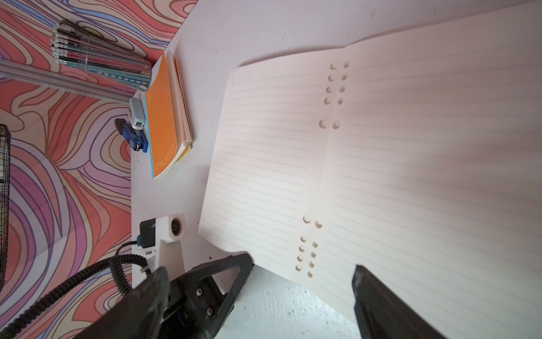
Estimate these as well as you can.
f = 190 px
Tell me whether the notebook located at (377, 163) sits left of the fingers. No
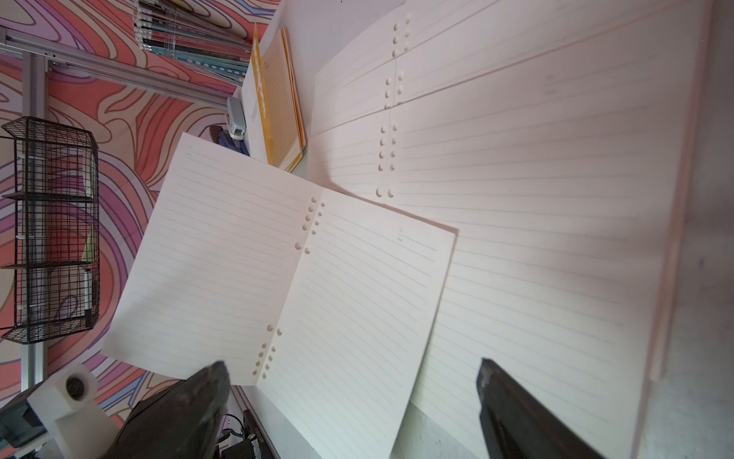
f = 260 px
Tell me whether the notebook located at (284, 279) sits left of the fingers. Yes
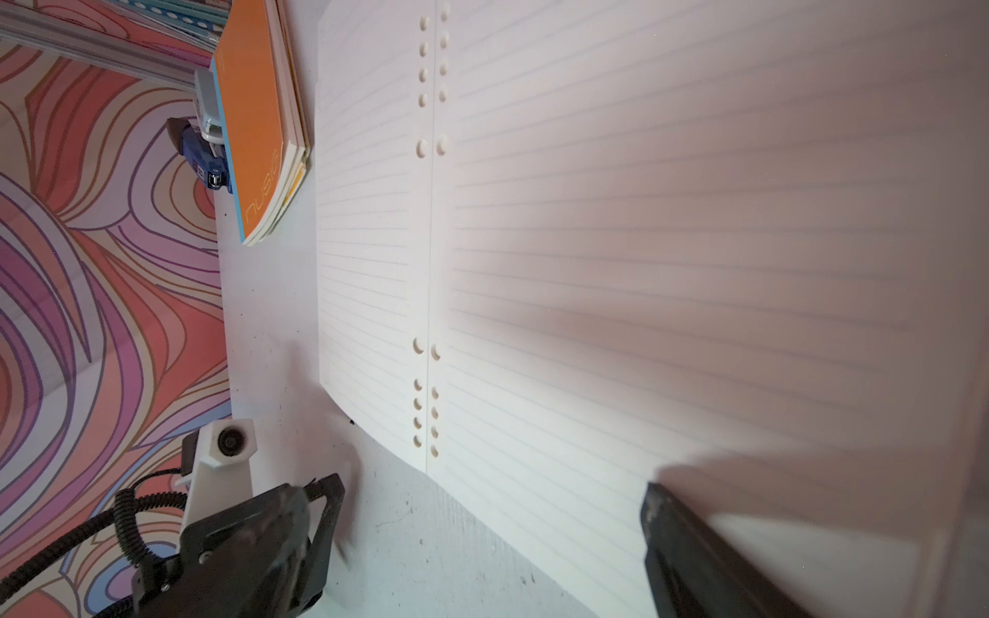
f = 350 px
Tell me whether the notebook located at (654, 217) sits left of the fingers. No
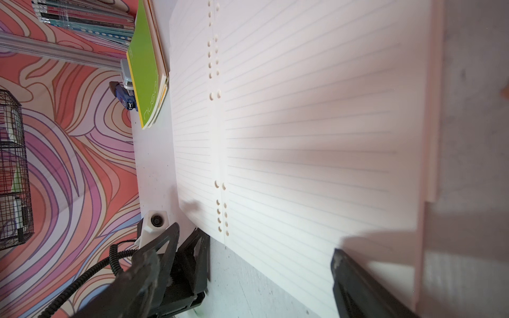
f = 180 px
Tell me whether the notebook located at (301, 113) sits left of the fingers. No
